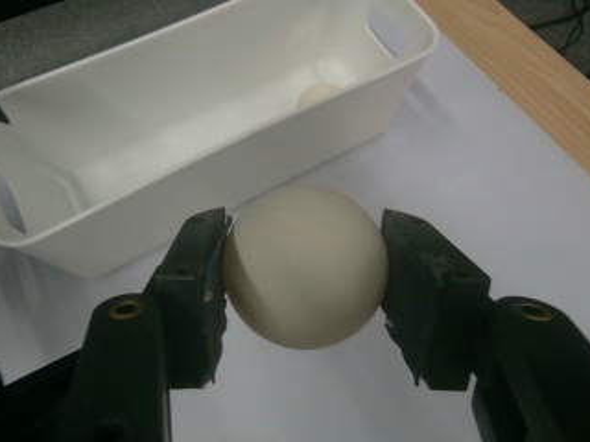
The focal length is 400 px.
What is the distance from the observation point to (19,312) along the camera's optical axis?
259mm

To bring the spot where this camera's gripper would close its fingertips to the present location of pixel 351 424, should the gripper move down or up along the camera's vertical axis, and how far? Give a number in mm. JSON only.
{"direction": "down", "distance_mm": 119}

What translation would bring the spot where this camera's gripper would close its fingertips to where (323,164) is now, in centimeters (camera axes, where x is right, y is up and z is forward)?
(2.2, 5.1, 20.5)

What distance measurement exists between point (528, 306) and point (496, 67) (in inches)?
15.39

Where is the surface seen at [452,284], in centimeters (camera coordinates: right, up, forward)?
(2.6, -1.1, 6.9)

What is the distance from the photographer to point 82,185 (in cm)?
29.5

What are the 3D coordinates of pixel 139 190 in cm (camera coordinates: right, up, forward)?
(-7.9, 1.5, 19.8)

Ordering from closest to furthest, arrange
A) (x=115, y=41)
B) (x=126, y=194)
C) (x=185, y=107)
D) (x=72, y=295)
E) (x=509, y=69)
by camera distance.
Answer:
(x=126, y=194) → (x=72, y=295) → (x=185, y=107) → (x=509, y=69) → (x=115, y=41)

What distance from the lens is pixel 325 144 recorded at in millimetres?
280

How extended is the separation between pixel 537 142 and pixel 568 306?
132mm

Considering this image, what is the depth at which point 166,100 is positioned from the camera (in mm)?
285

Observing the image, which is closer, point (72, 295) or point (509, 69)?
point (72, 295)

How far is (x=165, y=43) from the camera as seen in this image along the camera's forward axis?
0.244 metres

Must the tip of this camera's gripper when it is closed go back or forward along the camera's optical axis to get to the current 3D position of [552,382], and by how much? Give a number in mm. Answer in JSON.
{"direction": "back", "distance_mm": 58}

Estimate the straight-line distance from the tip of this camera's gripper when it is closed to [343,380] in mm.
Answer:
178

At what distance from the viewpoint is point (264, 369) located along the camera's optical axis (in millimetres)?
258

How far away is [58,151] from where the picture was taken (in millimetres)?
268

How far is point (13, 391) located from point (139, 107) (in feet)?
0.825

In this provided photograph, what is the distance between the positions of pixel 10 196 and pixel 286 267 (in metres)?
0.261

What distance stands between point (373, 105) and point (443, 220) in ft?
0.338

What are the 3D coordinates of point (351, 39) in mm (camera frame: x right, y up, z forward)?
(43, 142, 316)

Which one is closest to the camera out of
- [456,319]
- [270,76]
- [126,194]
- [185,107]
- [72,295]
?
[456,319]

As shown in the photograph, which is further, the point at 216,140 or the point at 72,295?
the point at 216,140

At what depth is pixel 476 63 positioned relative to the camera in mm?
394

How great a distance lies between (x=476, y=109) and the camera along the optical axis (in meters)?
0.347

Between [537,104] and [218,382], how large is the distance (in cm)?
36.2
